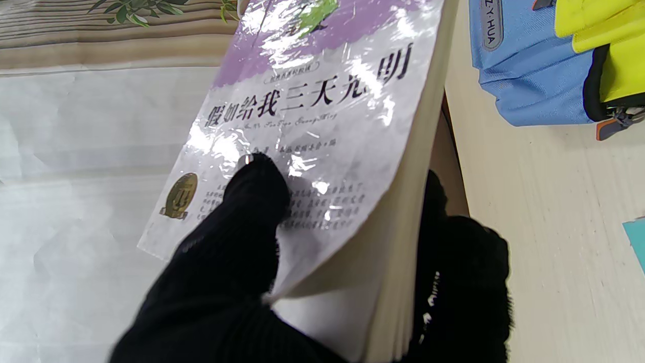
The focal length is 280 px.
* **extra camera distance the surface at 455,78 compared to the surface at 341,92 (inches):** 16
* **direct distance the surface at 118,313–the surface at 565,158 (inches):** 27
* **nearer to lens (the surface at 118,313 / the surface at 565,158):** surface at 565,158
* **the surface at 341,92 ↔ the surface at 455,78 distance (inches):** 19
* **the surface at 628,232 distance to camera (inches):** 10
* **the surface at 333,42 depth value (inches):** 5
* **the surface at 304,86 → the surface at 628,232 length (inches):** 12
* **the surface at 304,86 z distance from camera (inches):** 5
